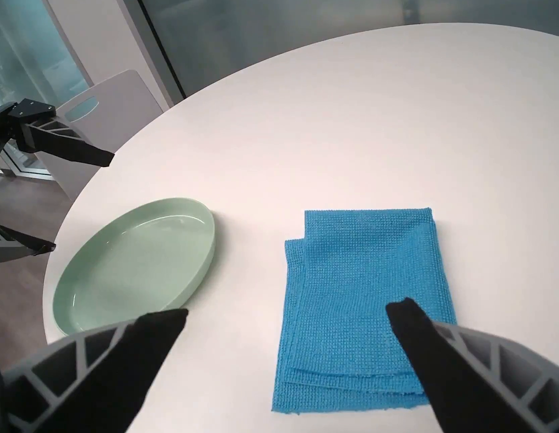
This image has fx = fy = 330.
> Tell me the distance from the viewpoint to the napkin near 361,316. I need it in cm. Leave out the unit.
21.6
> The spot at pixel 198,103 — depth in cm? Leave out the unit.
70.2
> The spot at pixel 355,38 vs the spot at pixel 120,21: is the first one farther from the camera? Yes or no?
no
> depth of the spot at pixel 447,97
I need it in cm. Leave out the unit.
42.4
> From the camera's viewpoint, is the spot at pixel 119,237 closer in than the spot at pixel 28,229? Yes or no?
yes
